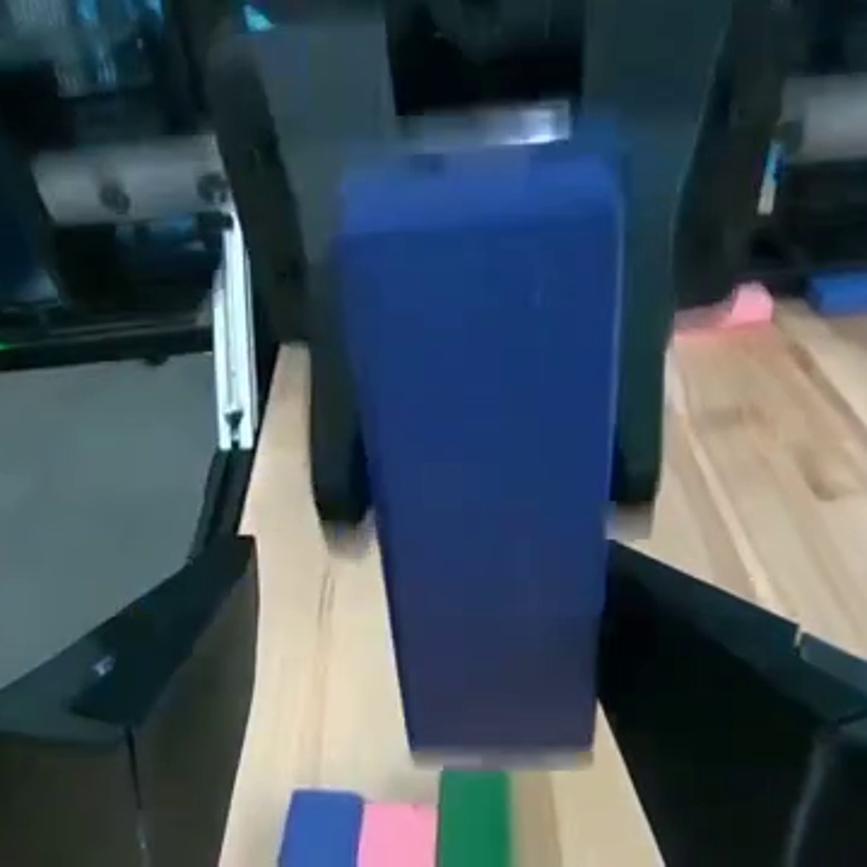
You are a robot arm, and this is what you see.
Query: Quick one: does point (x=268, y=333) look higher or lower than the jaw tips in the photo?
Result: higher
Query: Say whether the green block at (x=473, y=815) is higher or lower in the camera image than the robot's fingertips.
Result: lower
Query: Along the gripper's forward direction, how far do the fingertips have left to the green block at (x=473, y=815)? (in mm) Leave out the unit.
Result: 94
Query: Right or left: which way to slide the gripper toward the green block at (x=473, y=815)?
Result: right
